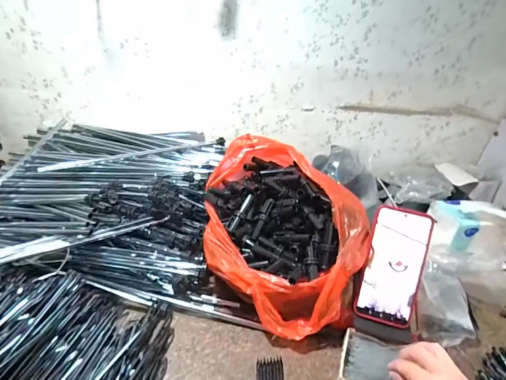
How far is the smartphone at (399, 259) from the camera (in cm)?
45.3
